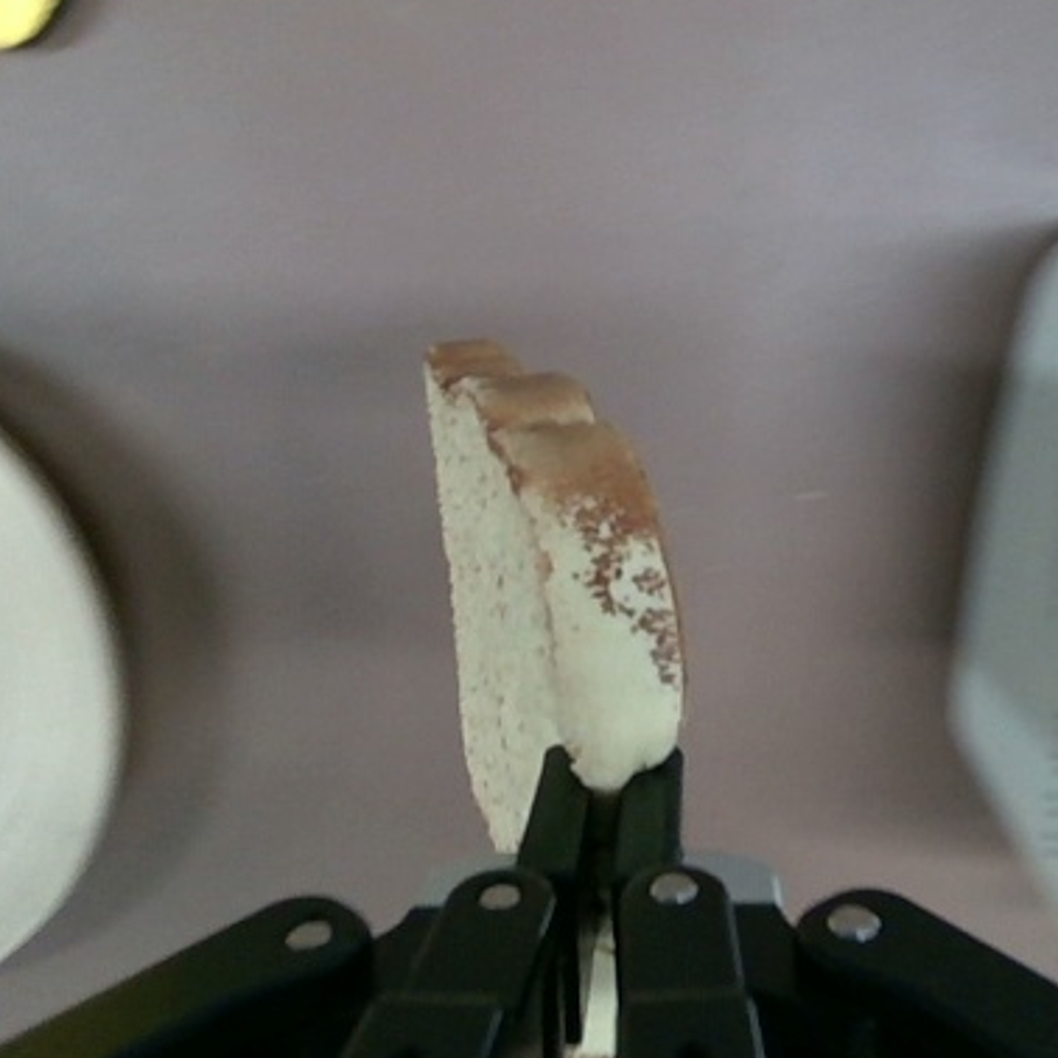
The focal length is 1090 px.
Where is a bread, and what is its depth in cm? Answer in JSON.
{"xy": [544, 605], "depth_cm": 14.3}
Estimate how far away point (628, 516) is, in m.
0.143
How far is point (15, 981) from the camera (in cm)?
49.6
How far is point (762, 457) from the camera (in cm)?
45.6
